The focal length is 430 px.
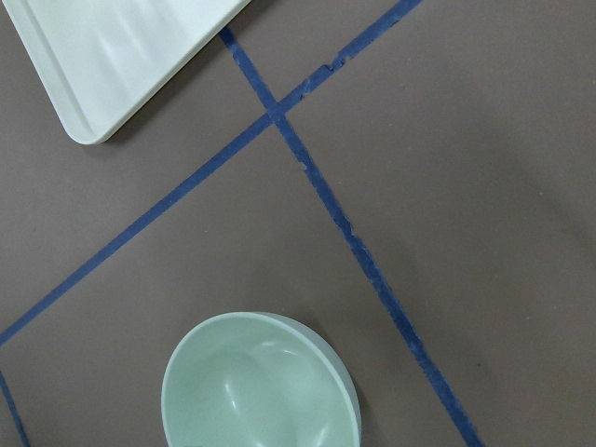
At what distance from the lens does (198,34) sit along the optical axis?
0.329 meters

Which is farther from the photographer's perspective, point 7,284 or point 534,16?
point 7,284

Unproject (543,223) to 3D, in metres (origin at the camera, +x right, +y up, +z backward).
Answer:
(0.140, -0.001, -0.246)

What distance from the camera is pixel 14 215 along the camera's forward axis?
425 mm

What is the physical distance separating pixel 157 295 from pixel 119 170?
0.112m

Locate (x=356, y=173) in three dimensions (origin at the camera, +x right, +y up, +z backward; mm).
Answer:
(38, 32, -288)

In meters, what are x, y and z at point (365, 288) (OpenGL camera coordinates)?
(0.044, -0.044, -0.288)

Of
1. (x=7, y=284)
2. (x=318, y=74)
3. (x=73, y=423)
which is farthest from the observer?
(x=7, y=284)

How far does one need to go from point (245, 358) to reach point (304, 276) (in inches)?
2.88

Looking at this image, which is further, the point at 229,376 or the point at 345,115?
the point at 229,376

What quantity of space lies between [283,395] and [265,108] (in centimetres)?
20.5

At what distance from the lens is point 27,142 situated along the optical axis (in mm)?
413

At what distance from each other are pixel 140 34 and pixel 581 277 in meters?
0.360

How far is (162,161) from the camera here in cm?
35.1

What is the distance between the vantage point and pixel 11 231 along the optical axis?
427 millimetres

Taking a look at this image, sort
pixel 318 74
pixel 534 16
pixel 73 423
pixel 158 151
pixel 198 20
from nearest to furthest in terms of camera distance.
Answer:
pixel 534 16 → pixel 318 74 → pixel 198 20 → pixel 158 151 → pixel 73 423

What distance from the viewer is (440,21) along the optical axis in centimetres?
26.4

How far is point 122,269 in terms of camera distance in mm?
372

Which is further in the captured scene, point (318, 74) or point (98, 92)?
point (98, 92)

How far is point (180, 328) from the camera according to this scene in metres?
0.350

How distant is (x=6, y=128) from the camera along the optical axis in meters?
0.425

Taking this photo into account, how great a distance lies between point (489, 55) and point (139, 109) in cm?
26.6

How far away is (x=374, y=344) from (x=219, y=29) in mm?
251
